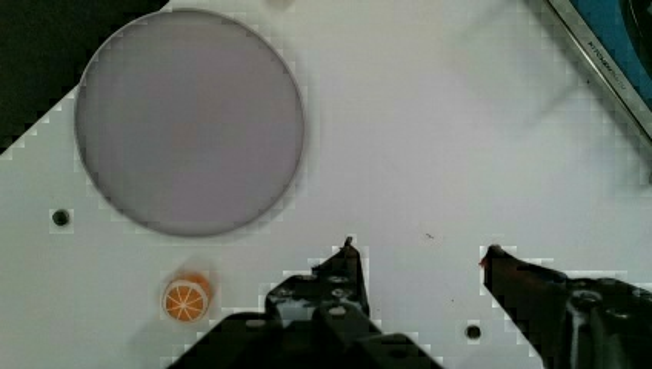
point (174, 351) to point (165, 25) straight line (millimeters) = 359
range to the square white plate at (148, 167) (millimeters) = can't see any square white plate
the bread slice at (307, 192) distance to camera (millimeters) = no bread slice in view
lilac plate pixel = (188, 119)
